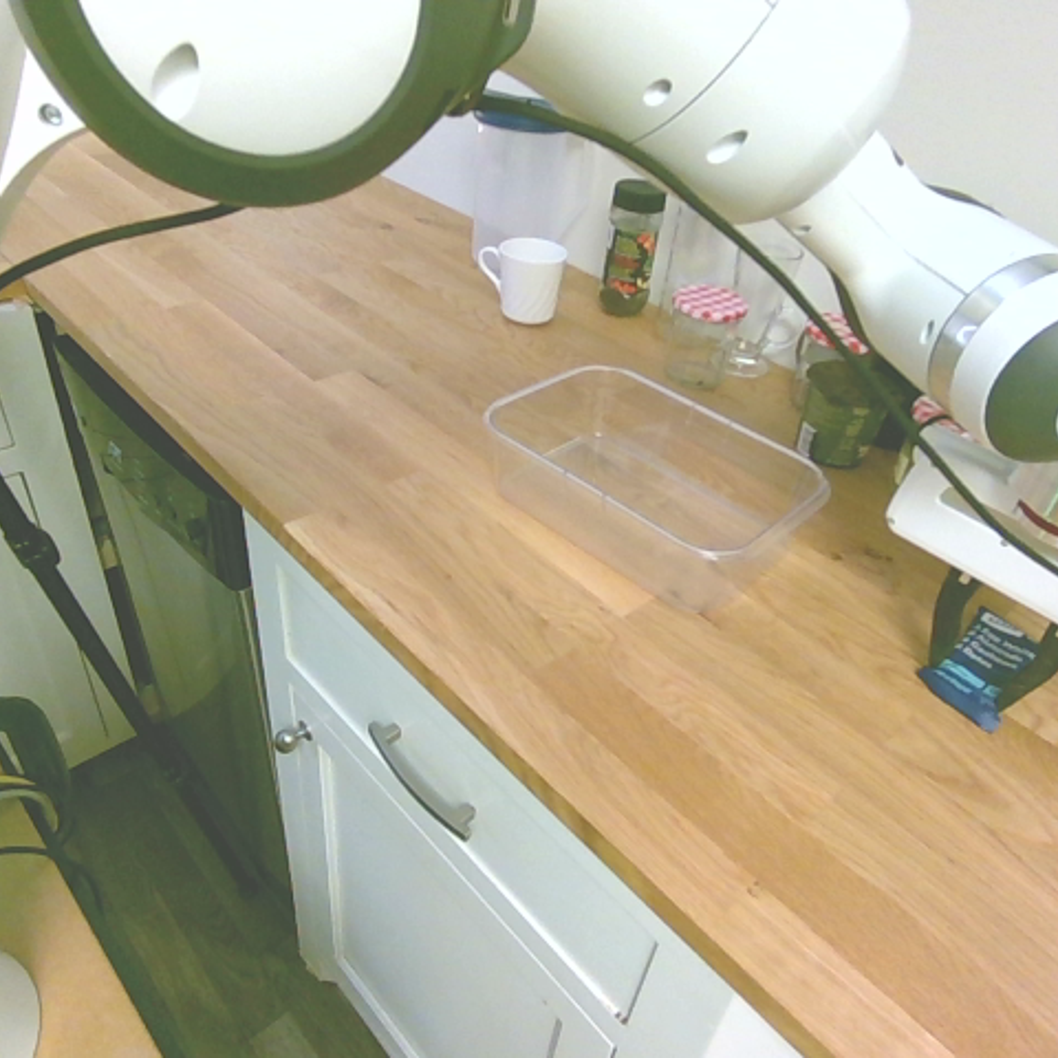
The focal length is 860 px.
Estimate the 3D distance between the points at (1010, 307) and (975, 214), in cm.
8.6
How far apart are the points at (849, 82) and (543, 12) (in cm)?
10.2
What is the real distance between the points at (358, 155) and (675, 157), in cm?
13.7
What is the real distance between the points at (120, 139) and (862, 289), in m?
0.405
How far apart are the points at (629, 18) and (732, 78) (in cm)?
3.8
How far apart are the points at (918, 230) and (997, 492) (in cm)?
17.8
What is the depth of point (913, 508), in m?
0.585
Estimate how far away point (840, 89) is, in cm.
27.5
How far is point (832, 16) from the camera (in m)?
0.261
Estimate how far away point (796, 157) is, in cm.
28.9
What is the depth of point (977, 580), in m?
0.576
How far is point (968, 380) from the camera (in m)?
0.417
